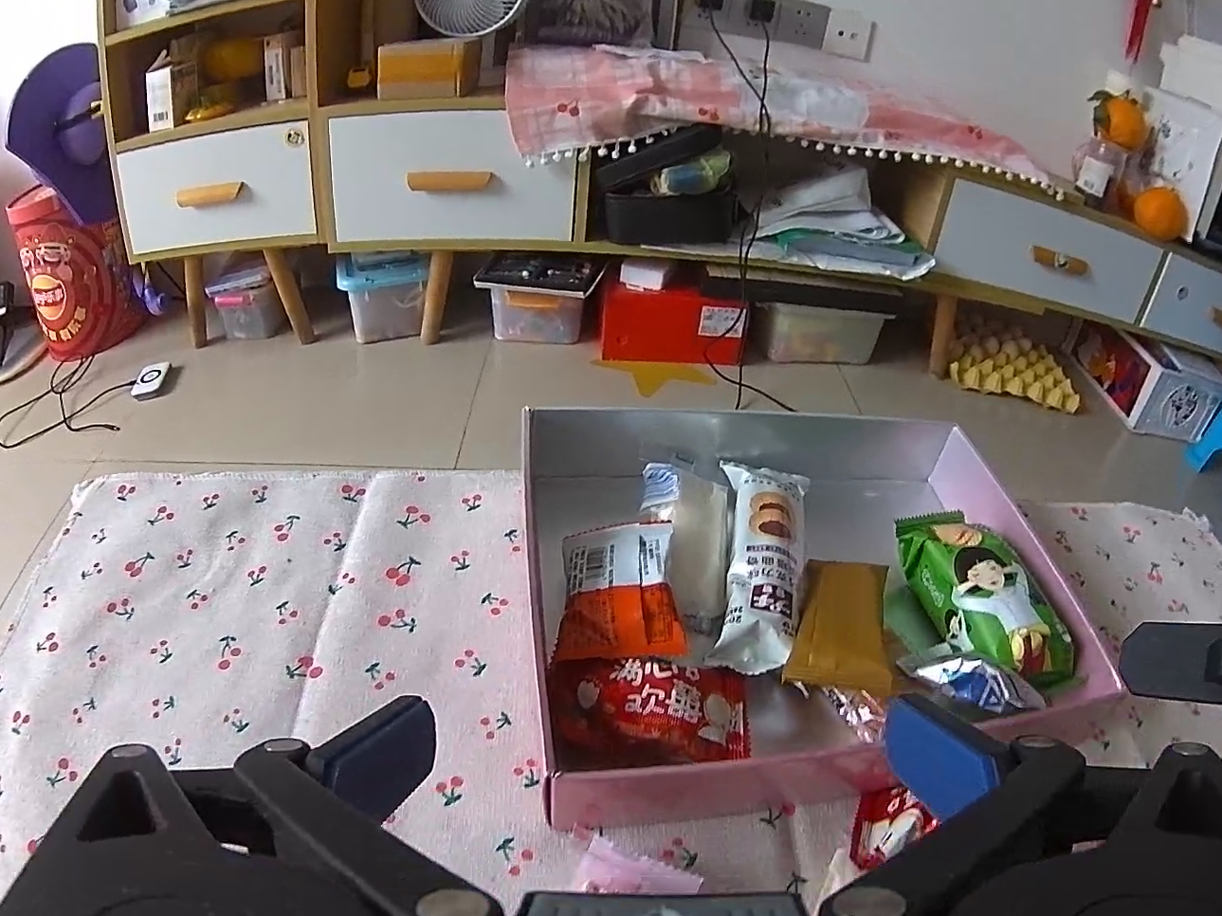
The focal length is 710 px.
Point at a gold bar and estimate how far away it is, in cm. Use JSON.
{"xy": [842, 628], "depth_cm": 27.8}
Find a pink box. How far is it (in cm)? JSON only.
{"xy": [818, 784], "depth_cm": 24.1}
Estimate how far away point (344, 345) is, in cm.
106.3
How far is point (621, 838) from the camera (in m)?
0.24
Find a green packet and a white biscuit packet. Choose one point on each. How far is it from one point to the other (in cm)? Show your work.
Green packet: at (989, 595), depth ≈ 29.1 cm
White biscuit packet: at (766, 575), depth ≈ 29.7 cm
Offset across the image ≈ 10.3 cm
Depth offset = 29.7 - 29.1 = 0.6 cm
Total distance = sqrt(offset across the image^2 + depth offset^2) = sqrt(10.3^2 + 0.6^2) = 10.3 cm
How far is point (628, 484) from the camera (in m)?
0.37
